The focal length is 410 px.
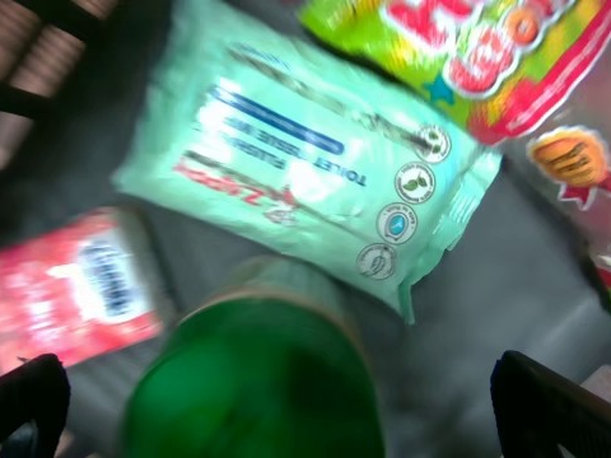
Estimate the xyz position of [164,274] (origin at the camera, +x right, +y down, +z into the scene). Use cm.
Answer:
(-6.0, 1.9, 17.4)

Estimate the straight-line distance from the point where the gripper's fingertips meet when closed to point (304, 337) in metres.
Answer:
0.012

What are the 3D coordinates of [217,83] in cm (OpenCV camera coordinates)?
(-3.0, -5.0, 14.0)

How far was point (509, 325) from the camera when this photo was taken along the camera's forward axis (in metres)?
0.177

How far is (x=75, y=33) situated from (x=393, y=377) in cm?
18.7

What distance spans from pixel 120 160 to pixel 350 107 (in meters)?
0.100

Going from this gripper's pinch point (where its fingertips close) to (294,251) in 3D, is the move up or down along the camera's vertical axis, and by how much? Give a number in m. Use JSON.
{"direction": "up", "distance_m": 0.026}

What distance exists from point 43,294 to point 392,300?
13.2 cm

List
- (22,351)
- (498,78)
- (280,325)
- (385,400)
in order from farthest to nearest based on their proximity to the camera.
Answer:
(385,400) > (22,351) > (498,78) > (280,325)

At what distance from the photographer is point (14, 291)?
0.153 metres

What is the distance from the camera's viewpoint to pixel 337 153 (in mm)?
144

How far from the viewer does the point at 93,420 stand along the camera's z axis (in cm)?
18.3

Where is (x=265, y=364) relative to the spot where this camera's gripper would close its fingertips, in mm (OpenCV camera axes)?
(-3, -2, 2)

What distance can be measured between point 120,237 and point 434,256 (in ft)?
0.383

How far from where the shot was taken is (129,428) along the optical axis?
0.335 feet

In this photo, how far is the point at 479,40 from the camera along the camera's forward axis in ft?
0.422

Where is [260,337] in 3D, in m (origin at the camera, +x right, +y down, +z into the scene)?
(-0.011, 0.026, 0.099)

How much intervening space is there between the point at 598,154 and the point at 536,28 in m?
0.043

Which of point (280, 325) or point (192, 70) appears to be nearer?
point (280, 325)

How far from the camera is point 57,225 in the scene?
0.176 m

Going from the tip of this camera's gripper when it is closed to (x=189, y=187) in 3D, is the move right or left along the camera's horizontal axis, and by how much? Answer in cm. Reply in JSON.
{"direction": "left", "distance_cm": 3.5}

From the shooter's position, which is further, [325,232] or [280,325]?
[325,232]

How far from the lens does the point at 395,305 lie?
0.154 meters

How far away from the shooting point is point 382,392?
0.184 meters

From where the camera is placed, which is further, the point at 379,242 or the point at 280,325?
the point at 379,242

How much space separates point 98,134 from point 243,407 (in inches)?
5.22

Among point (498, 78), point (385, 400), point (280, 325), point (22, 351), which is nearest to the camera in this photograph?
point (280, 325)
